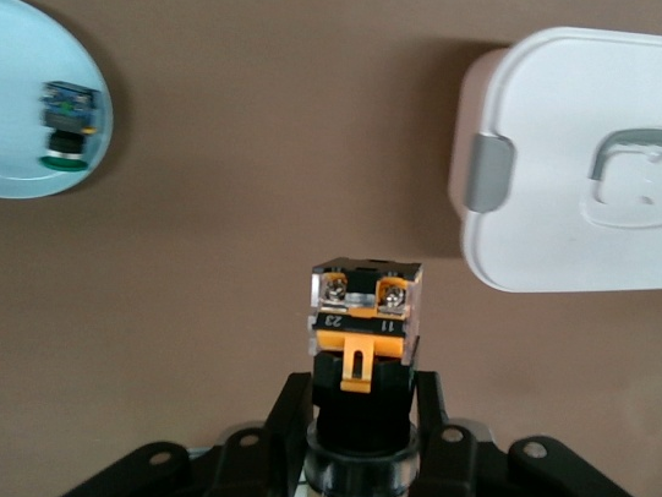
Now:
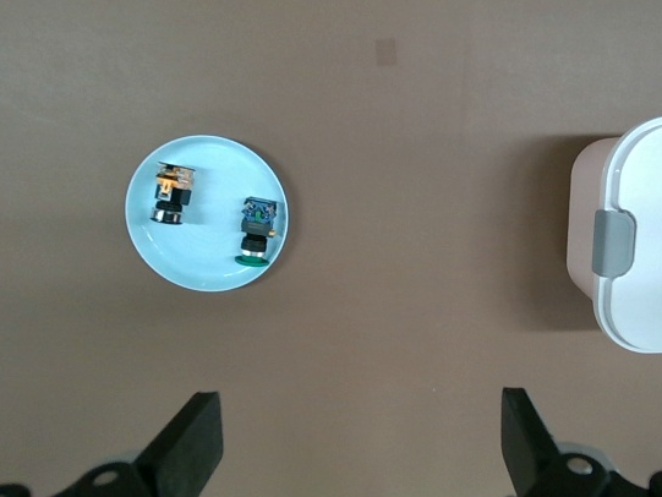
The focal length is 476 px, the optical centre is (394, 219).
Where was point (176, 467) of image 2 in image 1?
on the gripper
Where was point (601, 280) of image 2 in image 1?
[471, 215]
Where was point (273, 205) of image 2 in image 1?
[88, 94]
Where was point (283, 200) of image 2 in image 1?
[103, 88]
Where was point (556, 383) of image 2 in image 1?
[428, 309]
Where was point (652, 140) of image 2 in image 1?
[545, 55]
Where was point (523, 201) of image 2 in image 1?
[406, 113]
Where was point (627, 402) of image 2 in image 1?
[497, 328]
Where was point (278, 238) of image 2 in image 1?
[99, 136]
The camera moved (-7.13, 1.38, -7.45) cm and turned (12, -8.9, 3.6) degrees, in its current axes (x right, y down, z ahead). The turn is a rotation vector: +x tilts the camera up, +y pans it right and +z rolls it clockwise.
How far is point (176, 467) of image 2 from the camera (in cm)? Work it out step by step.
Same point in image 1: it moves with the camera, so can't triangulate
Depth by eye ≈ 12.0 cm
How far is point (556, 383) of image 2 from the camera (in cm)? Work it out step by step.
Same point in image 1: (428, 309)
Lens distortion: small
Corrected for the turn = (428, 309) rotated by (-12, 8.9, -3.6) degrees = (518, 417)
Parallax in x = 518 - 556 = -38 px
Pixels from centre = 518 - 394 = 124 px
Depth = (focal length * move right - pixels from centre * move ahead) / parallax = (476 * (-7.13) - 124 * (-7.45)) / (-38) = (-3393.88 - (-923.8)) / (-38) = -2470.08 / (-38) = 65.0 cm
